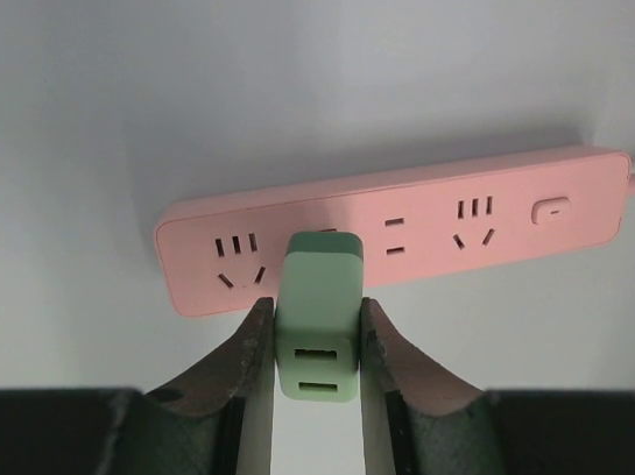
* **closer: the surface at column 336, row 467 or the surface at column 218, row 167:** the surface at column 218, row 167
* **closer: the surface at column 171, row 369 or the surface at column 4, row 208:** the surface at column 4, row 208
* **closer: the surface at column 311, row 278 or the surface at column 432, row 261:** the surface at column 311, row 278
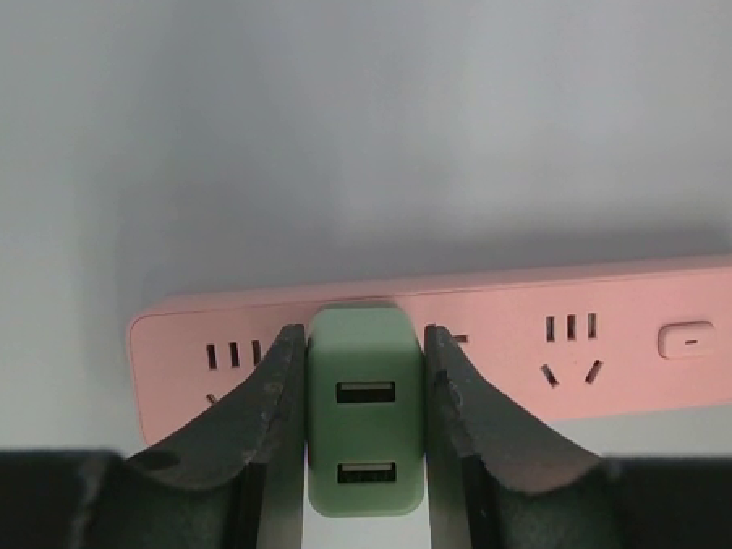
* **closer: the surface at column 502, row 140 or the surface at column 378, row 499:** the surface at column 378, row 499
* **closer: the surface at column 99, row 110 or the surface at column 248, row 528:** the surface at column 248, row 528
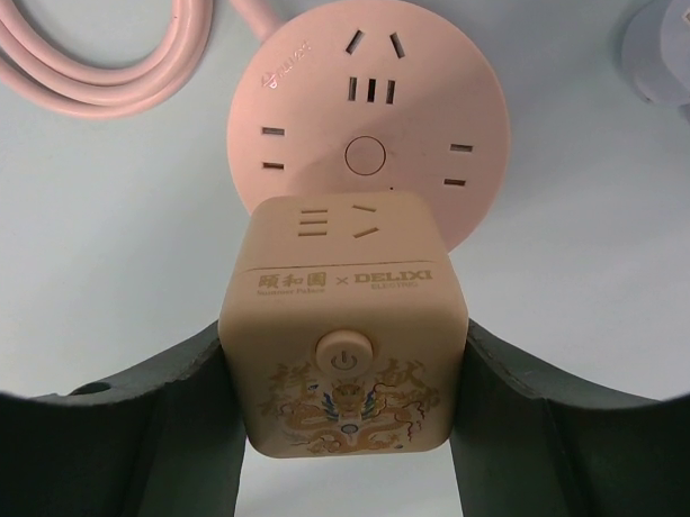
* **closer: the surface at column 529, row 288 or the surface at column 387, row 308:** the surface at column 387, row 308
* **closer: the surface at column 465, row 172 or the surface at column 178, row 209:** the surface at column 465, row 172
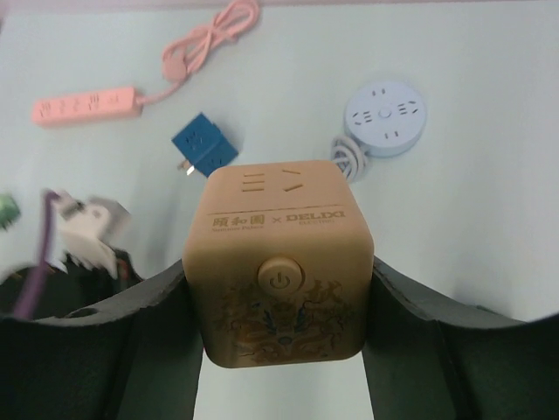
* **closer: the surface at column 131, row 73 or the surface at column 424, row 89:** the surface at column 424, row 89
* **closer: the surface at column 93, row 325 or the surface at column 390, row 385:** the surface at column 93, row 325
